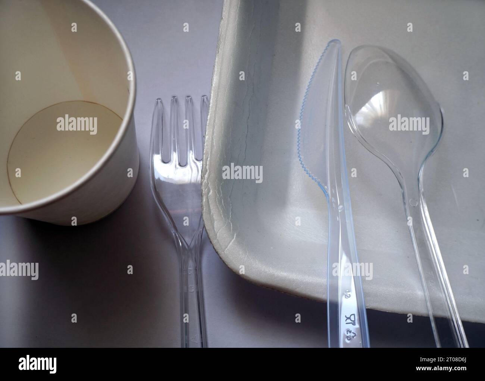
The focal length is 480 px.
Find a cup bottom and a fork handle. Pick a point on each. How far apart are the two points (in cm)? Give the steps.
Cup bottom: pixel (59, 147), depth ≈ 19.9 cm
Fork handle: pixel (192, 297), depth ≈ 18.9 cm
Offset in the image plane ≈ 8.3 cm
Depth offset = 19.9 - 18.9 = 1.0 cm
Distance = √(offset in the image plane² + depth offset²) = √(8.3² + 1.0²) = 8.4 cm
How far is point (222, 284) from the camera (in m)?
0.20
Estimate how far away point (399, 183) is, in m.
0.20
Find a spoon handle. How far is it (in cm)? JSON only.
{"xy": [433, 273], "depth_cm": 18.5}
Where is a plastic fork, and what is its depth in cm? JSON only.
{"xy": [182, 204], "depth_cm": 19.2}
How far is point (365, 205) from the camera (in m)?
0.20
